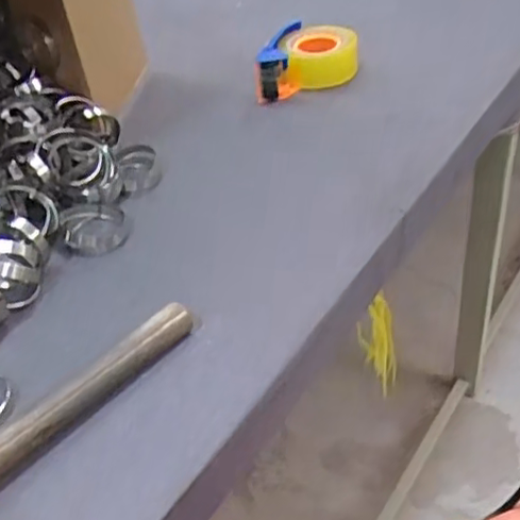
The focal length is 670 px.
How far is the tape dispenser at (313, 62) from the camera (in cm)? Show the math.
Endpoints: (255, 69), (358, 43)
Real size ~ 15.0 cm
Size in the image = sqrt((358 - 255)**2 + (69 - 43)**2) = 106 px
Depth = focal length * real size / size in the image = 670 * 15.0 / 106 = 94.8 cm
